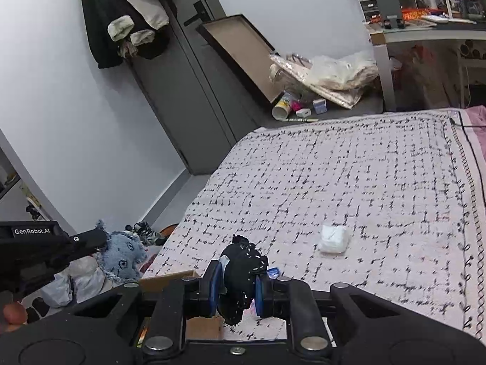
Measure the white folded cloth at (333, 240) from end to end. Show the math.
Physical size ≈ 4.5 cm
Opposite edges: (331, 255), (337, 225)
Size in pixels = √((337 − 331)² + (255 − 225)²) = 31 px
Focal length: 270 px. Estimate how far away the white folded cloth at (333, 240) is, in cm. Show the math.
Distance from the camera = focal length × physical size / size in pixels = 270 × 4.5 / 31 = 39.2 cm
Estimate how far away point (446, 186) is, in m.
0.35
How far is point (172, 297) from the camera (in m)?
0.08
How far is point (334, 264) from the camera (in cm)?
36.5
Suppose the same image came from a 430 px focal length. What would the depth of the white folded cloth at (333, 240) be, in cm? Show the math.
Distance from the camera = focal length × physical size / size in pixels = 430 × 4.5 / 31 = 62.4 cm
